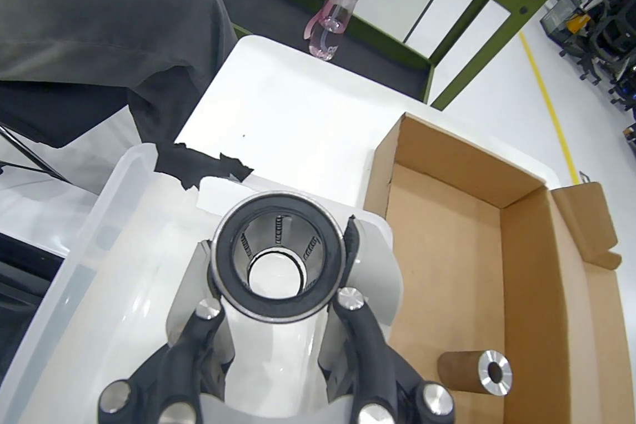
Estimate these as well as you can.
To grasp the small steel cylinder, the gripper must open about 36 millimeters.
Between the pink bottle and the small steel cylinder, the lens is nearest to the small steel cylinder.
